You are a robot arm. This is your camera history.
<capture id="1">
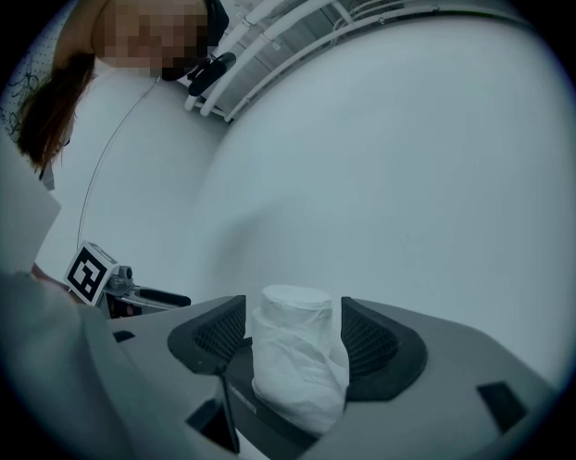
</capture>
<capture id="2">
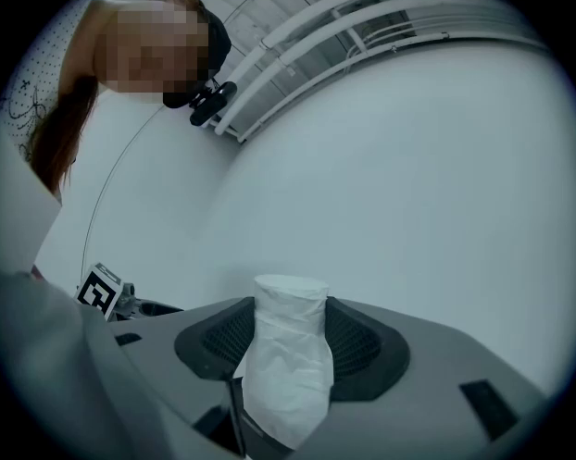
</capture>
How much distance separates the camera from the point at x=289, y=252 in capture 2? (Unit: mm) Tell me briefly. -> The point at x=289, y=252 in capture 2 sits about 293 millimeters away.
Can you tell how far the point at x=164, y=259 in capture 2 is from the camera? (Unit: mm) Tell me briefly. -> The depth is 773 millimeters.
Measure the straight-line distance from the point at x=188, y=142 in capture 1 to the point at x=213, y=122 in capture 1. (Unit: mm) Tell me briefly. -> Somewhere around 396 millimeters.
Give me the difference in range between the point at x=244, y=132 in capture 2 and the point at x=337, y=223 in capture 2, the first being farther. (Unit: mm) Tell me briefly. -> About 924 millimeters further away.
